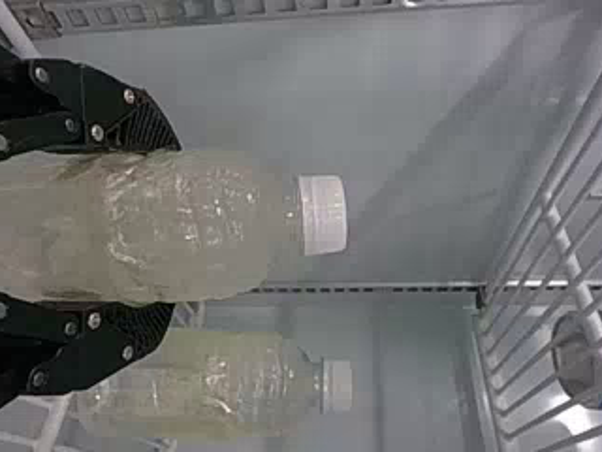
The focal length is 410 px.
Query: How far does the camera sit from the spot at (x=44, y=349) (inches)? Return JSON.
Result: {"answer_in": 4.6}
Query: For the log: distance between the bottle at (x=226, y=387) and the spot at (x=8, y=341) (inches)? Return JSON.
Result: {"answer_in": 5.0}
Query: For this image, determine the depth of the spot at (x=140, y=21). (in inches) Return JSON.
Result: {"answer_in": 7.7}
Query: How far apart, point to point, are the spot at (x=476, y=217) and the spot at (x=44, y=349) (inches)? Return JSON.
Result: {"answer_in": 11.0}
Query: how far past the spot at (x=8, y=341) is the spot at (x=476, y=217), depth-wise
(in inches) Return JSON.
Result: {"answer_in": 7.4}
Query: What is the distance between the camera and the bottle at (x=226, y=387) (inches)? Return JSON.
Result: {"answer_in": 8.7}
Query: Quick one: depth of the spot at (x=177, y=385) (inches)? Return JSON.
Result: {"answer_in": 8.8}
